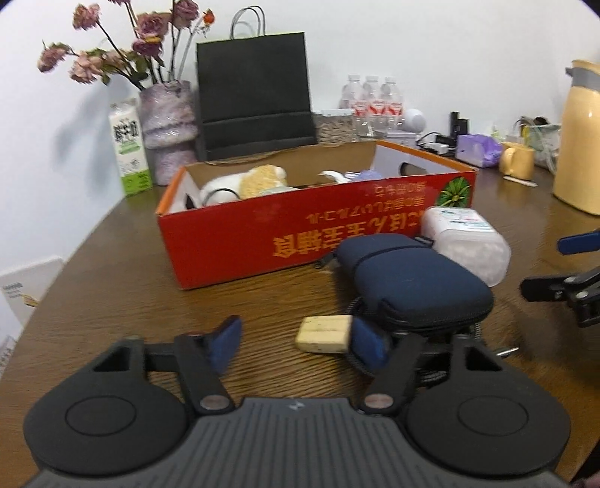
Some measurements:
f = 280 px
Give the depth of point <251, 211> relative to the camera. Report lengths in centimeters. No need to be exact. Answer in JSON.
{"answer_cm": 21}

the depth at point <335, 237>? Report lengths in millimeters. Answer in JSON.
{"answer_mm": 246}

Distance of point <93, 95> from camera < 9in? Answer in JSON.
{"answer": false}

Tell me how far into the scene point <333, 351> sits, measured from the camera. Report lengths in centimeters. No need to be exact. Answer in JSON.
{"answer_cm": 16}

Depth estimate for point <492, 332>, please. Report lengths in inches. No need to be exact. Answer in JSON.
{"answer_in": 6}

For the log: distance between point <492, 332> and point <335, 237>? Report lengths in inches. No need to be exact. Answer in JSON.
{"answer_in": 6}

